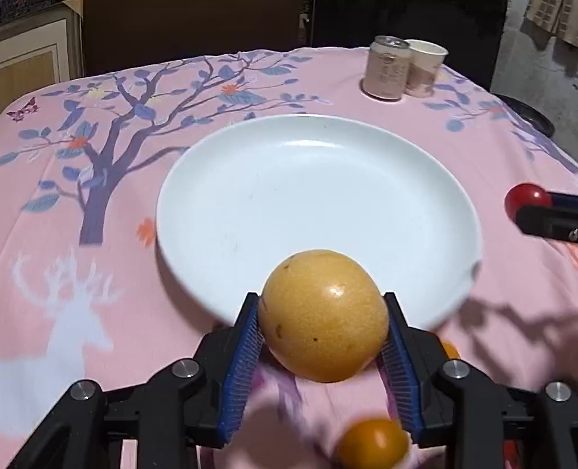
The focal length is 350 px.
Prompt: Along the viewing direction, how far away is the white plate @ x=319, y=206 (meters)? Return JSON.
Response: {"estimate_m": 0.302}

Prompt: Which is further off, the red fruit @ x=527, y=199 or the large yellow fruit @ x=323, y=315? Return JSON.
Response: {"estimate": "red fruit"}

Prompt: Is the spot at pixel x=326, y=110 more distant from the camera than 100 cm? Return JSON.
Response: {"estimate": false}

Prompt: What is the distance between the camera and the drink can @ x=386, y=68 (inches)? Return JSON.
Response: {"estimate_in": 17.8}

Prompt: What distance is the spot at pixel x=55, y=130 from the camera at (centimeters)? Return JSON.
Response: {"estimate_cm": 38.6}

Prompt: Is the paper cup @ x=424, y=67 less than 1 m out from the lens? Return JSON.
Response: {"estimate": true}

